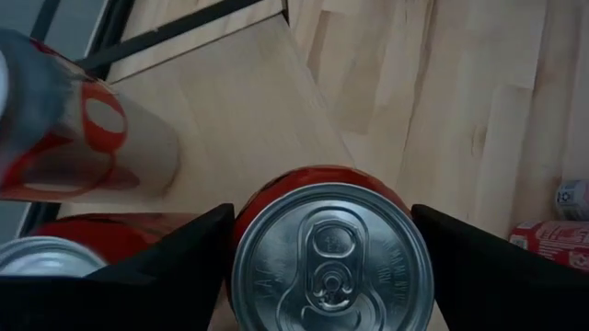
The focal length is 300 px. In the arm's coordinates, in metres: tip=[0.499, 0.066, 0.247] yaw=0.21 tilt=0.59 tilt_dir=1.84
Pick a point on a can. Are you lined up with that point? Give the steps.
Can: at (332, 268)
Going straight down, the gripper lands at: (324, 220)
Error right in the image ≈ 0.000 m
Error up in the image ≈ -0.014 m
Image right, in the arm's axes = (cos(yaw), sin(yaw)) = (cos(0.21), sin(0.21)) = (0.978, 0.208)
Image up, in the arm's axes = (-sin(yaw), cos(yaw)) = (-0.208, 0.978)
Move = error right × image right + error up × image up = 0.000 × (0.978, 0.208) + (-0.014) × (-0.208, 0.978) = (0.003, -0.014) m
Target = tip + move = (0.499, 0.066) + (0.003, -0.014) = (0.502, 0.052) m
Length of the move = √(0.003² + (-0.014)²) = 0.014 m
Lined up (within 0.02 m)? 0.014 < 0.02, so yes
